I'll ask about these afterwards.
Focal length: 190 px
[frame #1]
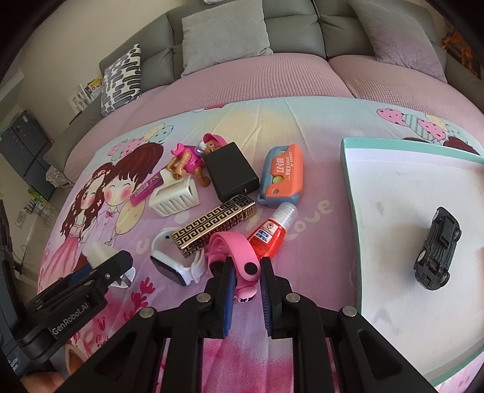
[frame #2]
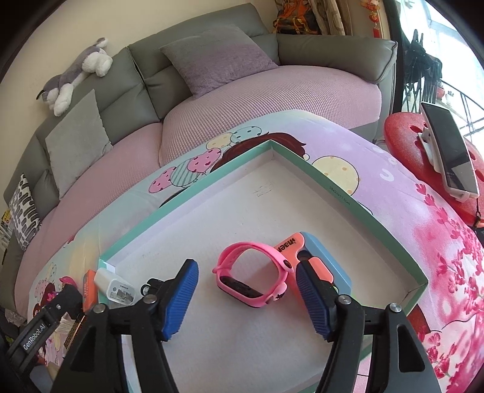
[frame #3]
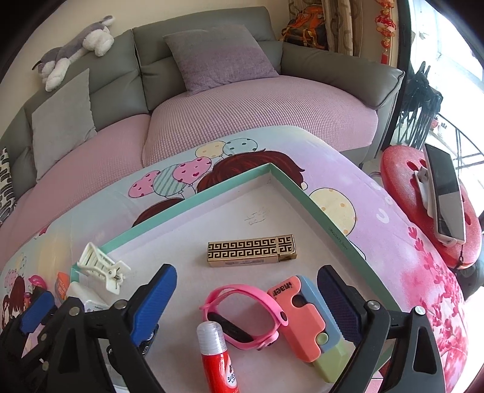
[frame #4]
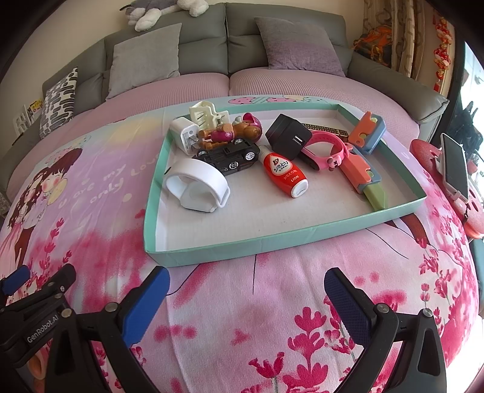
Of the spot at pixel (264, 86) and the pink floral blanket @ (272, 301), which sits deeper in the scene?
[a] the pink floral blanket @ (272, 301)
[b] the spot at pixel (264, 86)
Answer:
b
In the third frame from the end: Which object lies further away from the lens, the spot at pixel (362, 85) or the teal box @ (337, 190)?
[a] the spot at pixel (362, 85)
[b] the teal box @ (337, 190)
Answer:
a
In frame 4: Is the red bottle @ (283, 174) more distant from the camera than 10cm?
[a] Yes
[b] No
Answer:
a
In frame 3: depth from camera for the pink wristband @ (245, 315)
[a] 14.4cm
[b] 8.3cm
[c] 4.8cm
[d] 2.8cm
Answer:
a
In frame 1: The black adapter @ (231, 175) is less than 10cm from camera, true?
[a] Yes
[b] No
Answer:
b
